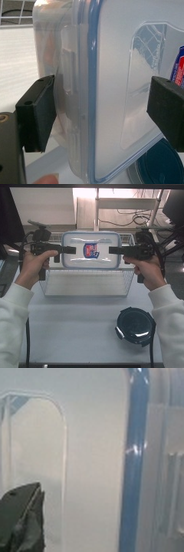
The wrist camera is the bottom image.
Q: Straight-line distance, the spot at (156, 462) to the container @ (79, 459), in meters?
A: Estimated: 0.024 m.
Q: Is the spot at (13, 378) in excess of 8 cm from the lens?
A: yes
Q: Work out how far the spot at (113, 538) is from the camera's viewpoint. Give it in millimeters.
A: About 84 mm from the camera.
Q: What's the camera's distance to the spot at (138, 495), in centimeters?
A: 7.8 cm.
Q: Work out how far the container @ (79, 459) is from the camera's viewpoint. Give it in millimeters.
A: Its depth is about 95 mm.
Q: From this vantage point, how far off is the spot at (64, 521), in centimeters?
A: The camera is 10.4 cm from the spot at (64, 521).
